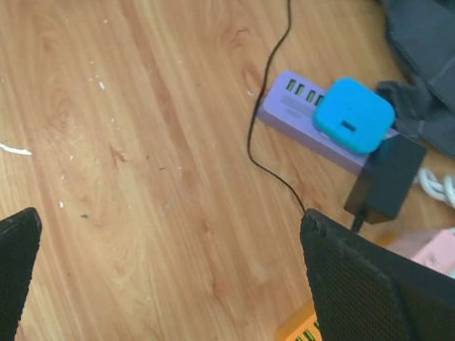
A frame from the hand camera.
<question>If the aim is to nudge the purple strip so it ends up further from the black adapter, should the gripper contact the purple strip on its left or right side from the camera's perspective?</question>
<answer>right</answer>
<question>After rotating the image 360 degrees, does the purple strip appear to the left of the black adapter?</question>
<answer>yes</answer>
